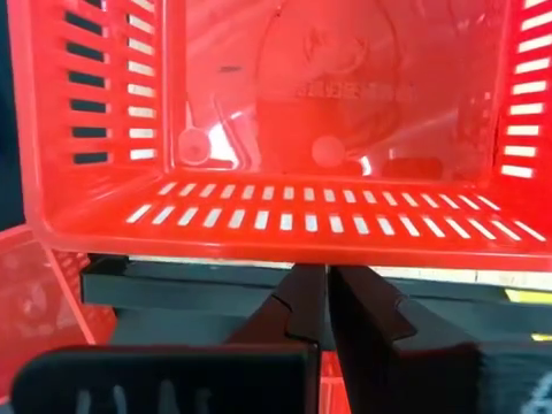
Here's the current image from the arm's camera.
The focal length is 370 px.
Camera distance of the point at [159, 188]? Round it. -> 15 cm
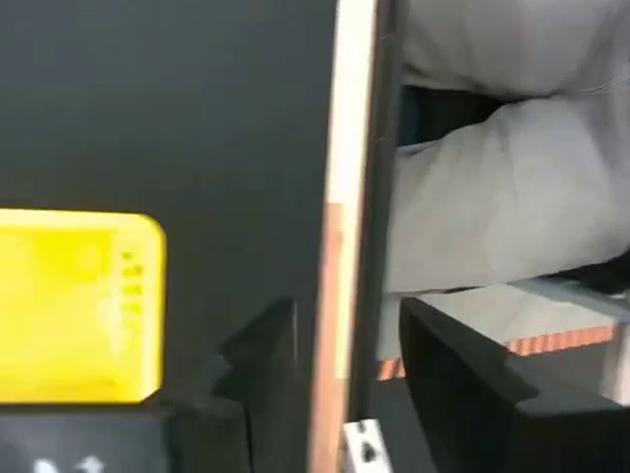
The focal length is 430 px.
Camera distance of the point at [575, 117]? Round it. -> 49 cm
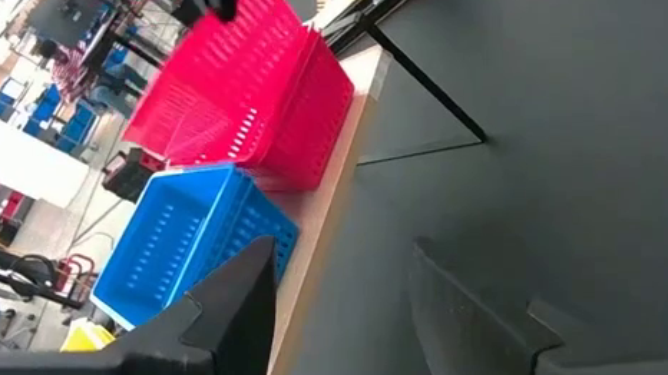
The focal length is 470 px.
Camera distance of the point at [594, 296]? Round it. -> 31 cm
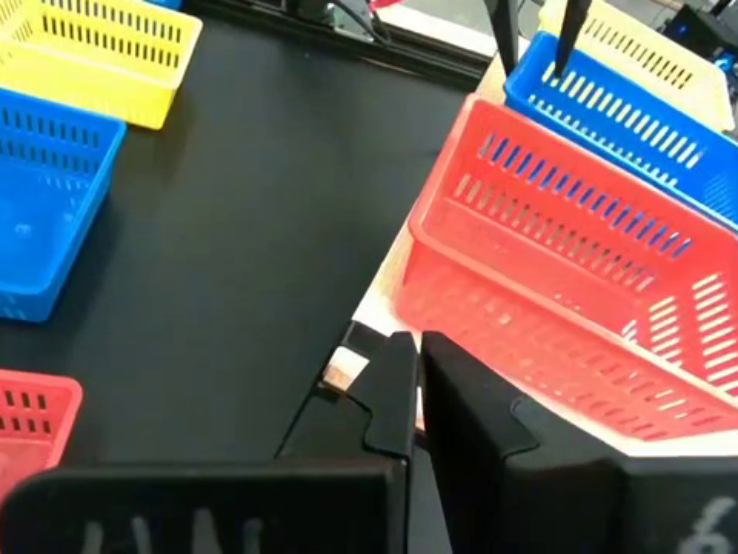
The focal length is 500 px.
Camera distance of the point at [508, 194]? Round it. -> 26 cm
